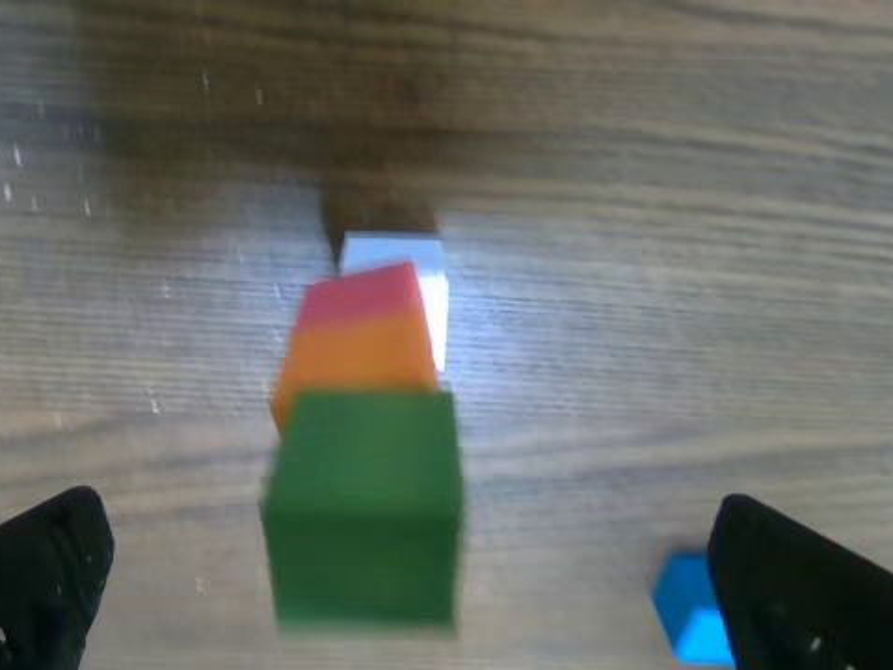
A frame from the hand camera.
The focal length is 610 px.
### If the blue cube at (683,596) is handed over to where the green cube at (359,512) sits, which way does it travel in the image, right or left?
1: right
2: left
2

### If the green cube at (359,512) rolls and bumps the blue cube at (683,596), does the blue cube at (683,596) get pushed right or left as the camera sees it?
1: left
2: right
2

